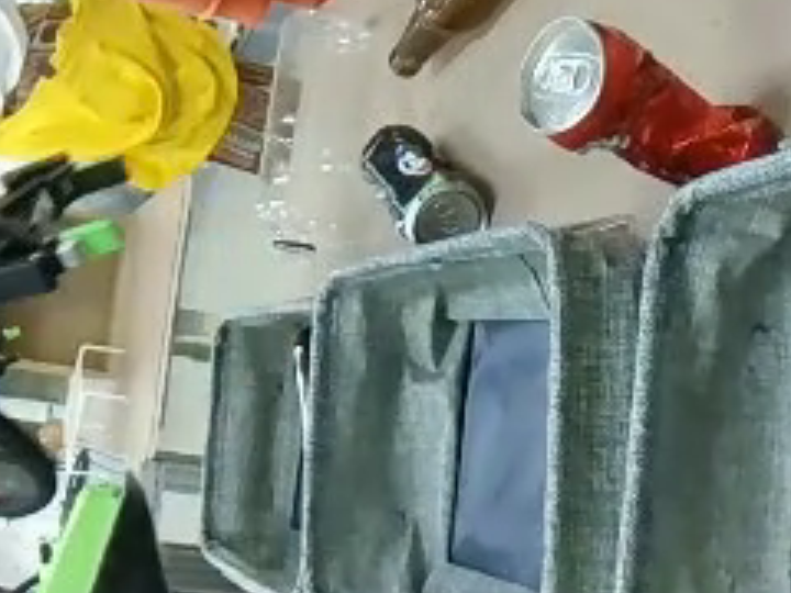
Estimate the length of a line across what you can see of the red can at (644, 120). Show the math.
Physical span: about 4.6 cm
Edge pixels: (630, 164), (664, 64)
Apparent span = sqrt((664 - 630)^2 + (164 - 64)^2) = 106 px
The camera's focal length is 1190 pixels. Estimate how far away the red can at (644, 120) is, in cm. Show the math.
Distance = focal length * physical span / apparent span = 1190 * 4.6 / 106 = 51.6 cm
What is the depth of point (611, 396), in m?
0.510
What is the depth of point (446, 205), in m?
0.800
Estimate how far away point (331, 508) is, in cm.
74.1
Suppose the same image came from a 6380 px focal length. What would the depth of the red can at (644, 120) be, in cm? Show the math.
Distance = focal length * physical span / apparent span = 6380 * 4.6 / 106 = 276.9 cm
